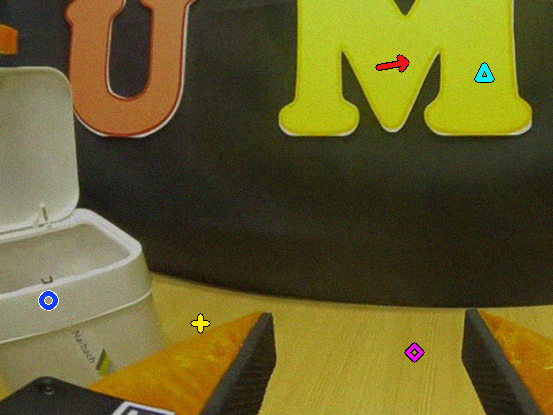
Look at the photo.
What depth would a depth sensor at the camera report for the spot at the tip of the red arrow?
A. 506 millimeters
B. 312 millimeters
A
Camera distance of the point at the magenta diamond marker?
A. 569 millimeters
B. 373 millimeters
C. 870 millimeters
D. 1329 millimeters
A
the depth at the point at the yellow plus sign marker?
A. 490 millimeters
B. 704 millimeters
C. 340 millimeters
B
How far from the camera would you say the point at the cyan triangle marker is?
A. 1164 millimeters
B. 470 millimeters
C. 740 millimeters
B
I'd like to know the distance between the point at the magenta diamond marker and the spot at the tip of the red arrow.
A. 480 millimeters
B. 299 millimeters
A
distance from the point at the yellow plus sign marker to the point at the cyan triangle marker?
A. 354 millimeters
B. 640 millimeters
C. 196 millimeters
B
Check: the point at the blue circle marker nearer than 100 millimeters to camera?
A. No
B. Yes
A
